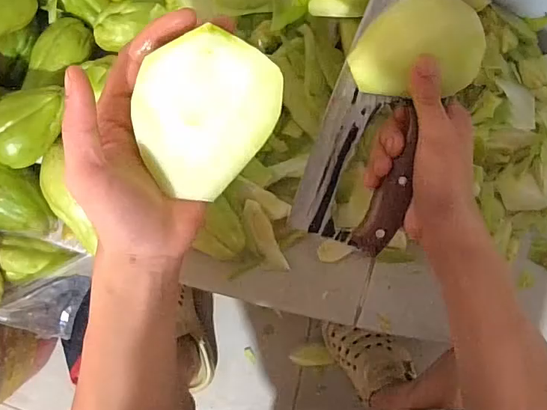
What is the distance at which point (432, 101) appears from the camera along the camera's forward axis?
0.959ft

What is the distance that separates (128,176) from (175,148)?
0.103 feet

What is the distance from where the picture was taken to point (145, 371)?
0.855ft

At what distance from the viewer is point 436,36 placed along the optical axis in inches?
11.38

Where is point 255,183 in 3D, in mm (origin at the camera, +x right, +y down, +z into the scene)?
(-19, -22, 474)

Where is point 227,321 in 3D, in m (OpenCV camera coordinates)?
(-0.085, 0.218, 0.834)

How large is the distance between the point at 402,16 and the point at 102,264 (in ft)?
0.836

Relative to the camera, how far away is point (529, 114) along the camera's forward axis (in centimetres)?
43.2

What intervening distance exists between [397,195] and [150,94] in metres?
0.198

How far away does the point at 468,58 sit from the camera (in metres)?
0.303

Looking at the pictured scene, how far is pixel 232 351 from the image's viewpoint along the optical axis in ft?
2.719

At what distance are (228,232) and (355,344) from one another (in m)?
0.414

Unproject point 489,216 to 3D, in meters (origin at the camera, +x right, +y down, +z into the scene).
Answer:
(0.247, 0.017, 0.484)

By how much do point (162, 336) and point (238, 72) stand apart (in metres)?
0.164

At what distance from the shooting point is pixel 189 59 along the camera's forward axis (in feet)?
0.741

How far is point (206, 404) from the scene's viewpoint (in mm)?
833

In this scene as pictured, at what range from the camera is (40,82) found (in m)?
0.435
